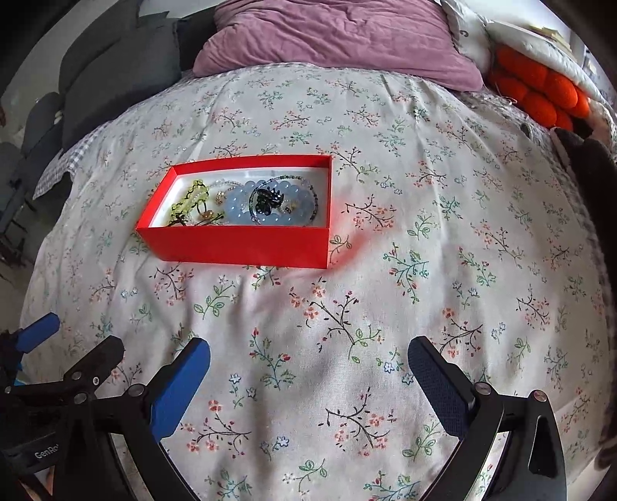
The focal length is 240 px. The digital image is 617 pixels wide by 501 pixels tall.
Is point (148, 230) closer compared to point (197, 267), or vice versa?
point (148, 230)

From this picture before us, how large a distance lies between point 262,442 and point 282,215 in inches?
7.24

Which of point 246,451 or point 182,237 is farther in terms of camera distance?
point 182,237

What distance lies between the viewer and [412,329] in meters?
0.182

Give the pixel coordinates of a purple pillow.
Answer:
(335, 39)

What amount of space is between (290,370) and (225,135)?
0.345m

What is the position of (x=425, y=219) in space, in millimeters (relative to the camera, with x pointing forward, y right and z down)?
(227, 124, -56)

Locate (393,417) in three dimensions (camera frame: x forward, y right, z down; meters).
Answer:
(0.146, 0.063, 0.110)

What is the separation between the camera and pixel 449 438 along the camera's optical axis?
130 mm

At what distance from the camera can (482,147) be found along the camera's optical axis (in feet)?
0.894

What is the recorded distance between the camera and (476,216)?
0.754ft

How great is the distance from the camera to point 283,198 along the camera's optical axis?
0.663 ft

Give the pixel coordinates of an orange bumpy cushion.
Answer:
[540,92]

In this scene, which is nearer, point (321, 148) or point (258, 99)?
point (321, 148)

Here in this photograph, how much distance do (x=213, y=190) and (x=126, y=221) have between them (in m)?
0.154

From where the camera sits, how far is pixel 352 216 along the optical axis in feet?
0.783

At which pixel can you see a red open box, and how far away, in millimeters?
(239,242), 185 millimeters

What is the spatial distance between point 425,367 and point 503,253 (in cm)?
21.4

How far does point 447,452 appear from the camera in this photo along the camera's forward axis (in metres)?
0.124

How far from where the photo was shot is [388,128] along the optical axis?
0.302 meters

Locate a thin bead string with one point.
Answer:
(308, 180)

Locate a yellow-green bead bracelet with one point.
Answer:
[189, 198]

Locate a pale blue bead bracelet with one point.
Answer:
(239, 208)
